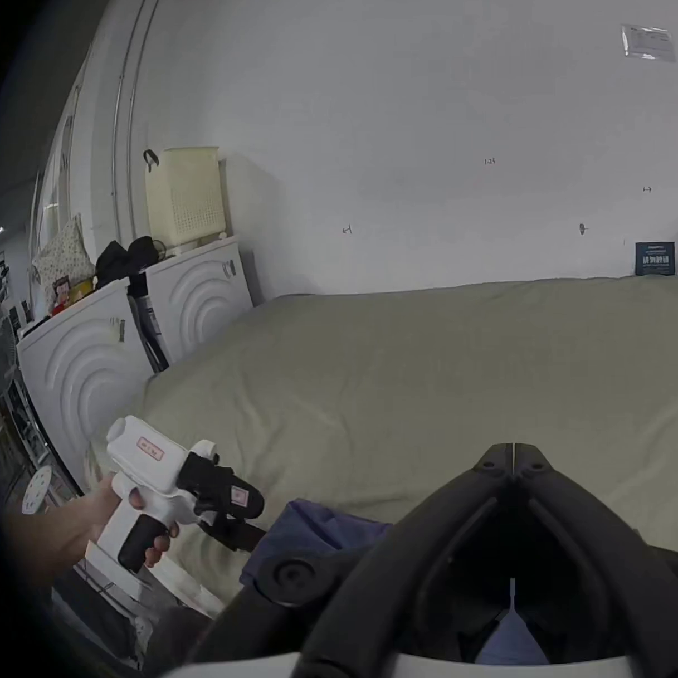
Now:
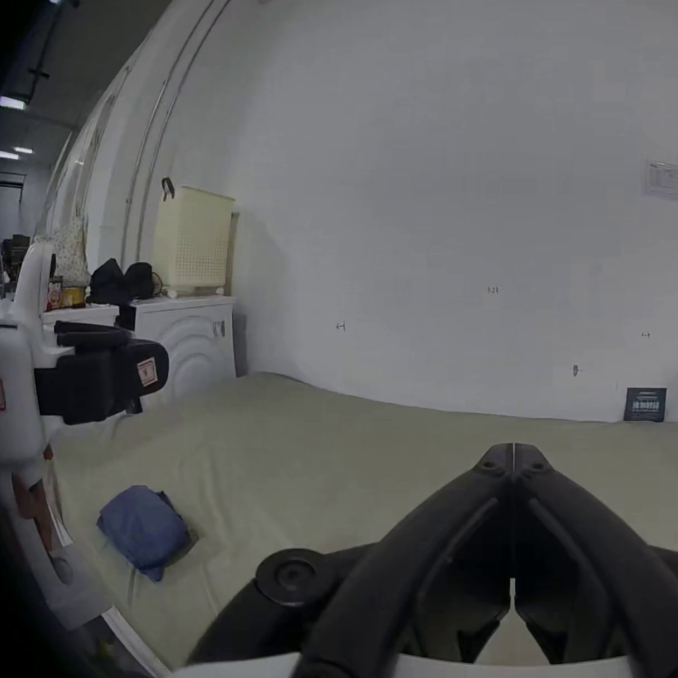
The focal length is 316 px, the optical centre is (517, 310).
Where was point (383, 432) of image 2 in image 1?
[402, 311]
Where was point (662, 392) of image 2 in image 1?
[670, 246]
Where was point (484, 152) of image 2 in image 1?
[459, 36]
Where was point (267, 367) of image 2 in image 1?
[281, 290]
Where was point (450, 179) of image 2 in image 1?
[429, 66]
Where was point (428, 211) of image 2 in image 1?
[413, 100]
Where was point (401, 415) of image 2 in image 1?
[418, 297]
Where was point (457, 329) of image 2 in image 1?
[459, 205]
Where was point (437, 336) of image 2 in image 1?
[441, 216]
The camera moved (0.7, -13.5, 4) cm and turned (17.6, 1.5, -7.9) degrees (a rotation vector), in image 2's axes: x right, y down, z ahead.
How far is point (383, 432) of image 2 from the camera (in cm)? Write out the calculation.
In image 1: (402, 311)
Lens distortion: too large to triangulate
Depth ≈ 87.1 cm
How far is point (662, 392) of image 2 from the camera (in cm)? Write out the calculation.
In image 1: (670, 246)
Lens distortion: too large to triangulate
Depth ≈ 117.2 cm
